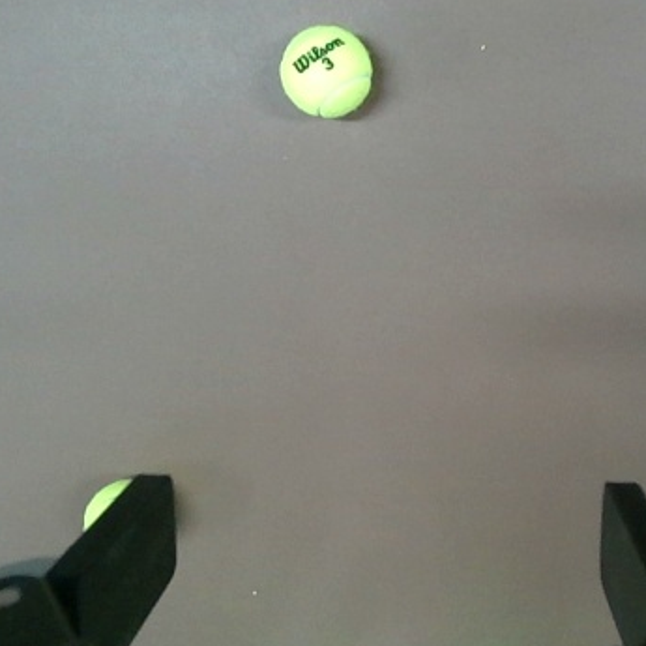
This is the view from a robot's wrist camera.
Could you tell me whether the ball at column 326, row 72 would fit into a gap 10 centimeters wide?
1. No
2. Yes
2

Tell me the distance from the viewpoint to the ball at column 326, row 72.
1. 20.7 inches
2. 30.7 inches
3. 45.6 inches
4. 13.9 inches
1

